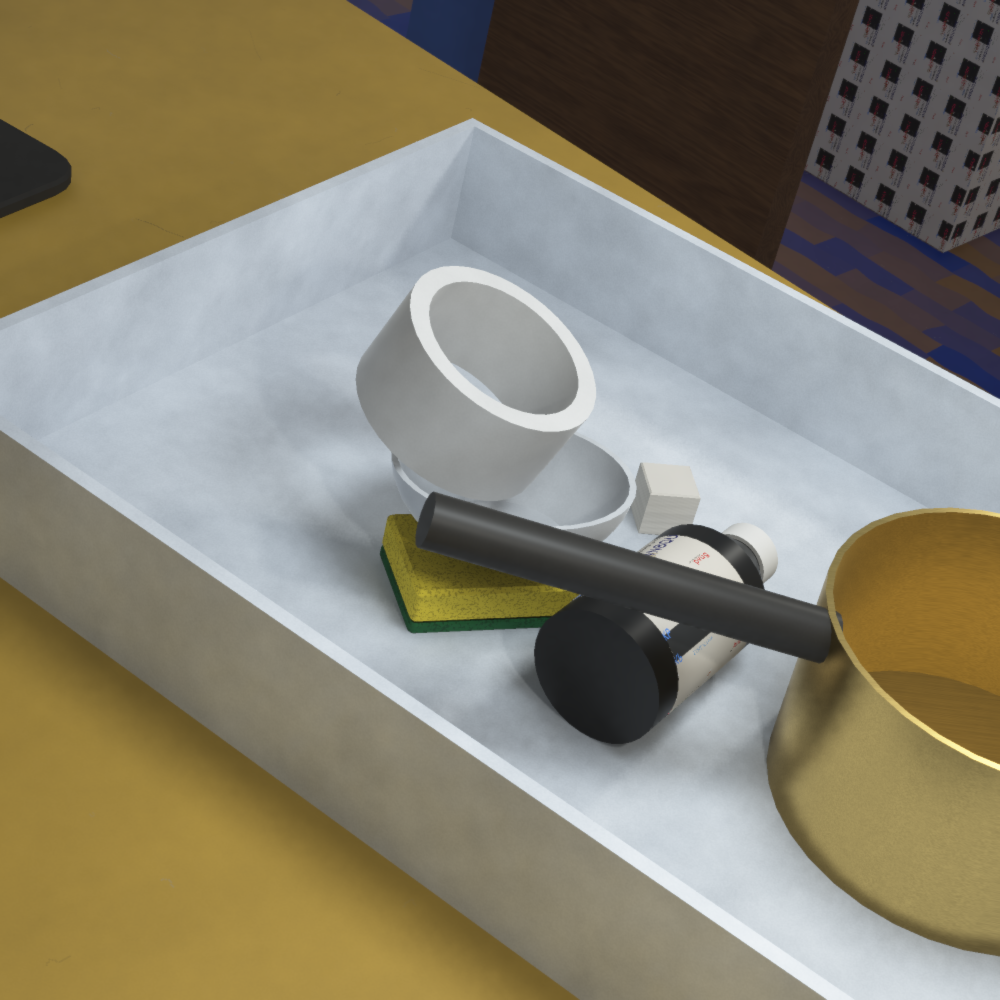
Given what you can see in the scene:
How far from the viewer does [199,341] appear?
100.9cm

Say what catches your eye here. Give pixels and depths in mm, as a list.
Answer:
- block (664,497): 964 mm

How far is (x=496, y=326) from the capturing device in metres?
0.92

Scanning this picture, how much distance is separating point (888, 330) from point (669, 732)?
92.32 inches

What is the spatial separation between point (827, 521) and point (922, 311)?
225.6 cm

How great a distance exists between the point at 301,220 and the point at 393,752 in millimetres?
366

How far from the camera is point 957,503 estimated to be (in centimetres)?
103.3

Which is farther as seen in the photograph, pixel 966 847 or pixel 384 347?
pixel 384 347

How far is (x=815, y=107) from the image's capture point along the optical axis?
2.30m

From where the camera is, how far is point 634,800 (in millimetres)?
831

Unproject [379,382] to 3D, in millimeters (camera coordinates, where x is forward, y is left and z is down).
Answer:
(867, 52, -50)

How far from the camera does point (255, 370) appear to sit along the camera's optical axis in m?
1.02

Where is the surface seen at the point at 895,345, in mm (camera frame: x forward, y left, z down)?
(1024, -200, -78)

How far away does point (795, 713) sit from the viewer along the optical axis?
82.9 cm

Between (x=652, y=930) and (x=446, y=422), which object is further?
(x=446, y=422)

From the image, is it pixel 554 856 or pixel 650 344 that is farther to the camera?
pixel 650 344

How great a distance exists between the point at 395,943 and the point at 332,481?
27.5 cm

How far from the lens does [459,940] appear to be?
29.84 inches
